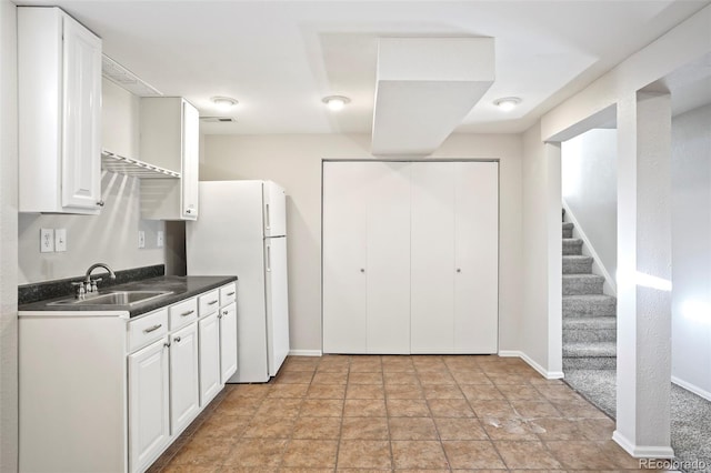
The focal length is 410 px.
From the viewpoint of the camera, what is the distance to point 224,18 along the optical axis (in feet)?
6.68

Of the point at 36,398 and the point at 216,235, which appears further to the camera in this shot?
the point at 216,235

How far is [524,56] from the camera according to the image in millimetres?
2465

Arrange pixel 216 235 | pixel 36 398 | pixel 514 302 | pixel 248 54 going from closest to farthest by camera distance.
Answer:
1. pixel 36 398
2. pixel 248 54
3. pixel 216 235
4. pixel 514 302

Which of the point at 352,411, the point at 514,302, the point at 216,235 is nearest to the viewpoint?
the point at 352,411

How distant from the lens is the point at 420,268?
174 inches

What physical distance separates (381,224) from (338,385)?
1718mm

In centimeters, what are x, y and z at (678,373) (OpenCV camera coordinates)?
(278, 118, 355)

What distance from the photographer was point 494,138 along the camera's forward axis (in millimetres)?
4410

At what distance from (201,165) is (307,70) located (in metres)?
2.23

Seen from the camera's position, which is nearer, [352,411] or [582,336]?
[352,411]

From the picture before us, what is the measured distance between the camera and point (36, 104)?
1.91m

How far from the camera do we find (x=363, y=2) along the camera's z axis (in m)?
1.89

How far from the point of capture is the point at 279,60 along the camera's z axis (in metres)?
2.54

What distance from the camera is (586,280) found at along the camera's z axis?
4.73 m

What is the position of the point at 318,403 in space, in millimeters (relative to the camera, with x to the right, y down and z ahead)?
(-286, 1287, 3170)

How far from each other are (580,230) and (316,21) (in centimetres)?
465

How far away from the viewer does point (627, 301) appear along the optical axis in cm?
250

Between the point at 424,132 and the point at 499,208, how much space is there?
1.56 m

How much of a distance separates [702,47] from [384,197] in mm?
2851

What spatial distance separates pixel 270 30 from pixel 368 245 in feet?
8.59

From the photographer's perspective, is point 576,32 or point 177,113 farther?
point 177,113

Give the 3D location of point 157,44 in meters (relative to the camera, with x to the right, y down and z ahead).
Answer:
(-1.12, -1.08, 2.33)
